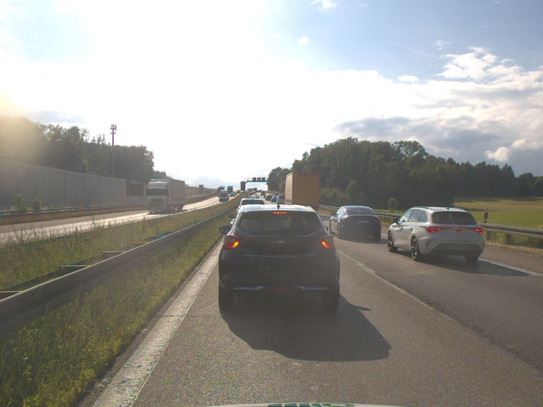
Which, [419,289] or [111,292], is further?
[419,289]

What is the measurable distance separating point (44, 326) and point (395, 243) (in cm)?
1325

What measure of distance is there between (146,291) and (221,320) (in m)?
1.57

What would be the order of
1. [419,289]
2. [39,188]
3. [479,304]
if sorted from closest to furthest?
[479,304] < [419,289] < [39,188]

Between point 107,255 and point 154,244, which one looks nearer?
point 107,255

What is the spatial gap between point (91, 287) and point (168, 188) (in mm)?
61399

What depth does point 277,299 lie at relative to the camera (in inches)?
336

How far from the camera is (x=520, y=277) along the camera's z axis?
37.8ft

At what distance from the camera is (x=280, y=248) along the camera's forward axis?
7468 mm

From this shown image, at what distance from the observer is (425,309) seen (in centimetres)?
785

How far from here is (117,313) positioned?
669cm

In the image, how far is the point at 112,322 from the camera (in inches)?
249

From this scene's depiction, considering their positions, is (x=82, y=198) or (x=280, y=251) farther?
(x=82, y=198)

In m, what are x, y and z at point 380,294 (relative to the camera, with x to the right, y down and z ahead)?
(1.86, 1.47, 9.26)

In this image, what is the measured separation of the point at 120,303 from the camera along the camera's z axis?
7086mm

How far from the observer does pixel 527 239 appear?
20.1 meters

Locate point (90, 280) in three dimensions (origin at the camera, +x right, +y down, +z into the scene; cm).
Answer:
(-220, 90, 670)

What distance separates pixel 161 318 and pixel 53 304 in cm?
208

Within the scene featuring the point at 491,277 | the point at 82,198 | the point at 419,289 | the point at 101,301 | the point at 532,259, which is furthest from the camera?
the point at 82,198

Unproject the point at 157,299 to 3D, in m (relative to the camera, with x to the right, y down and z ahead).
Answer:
(-1.67, 1.34, 8.07)

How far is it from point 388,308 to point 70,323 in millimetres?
4581

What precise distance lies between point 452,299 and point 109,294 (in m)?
5.22

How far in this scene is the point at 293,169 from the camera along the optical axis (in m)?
50.8
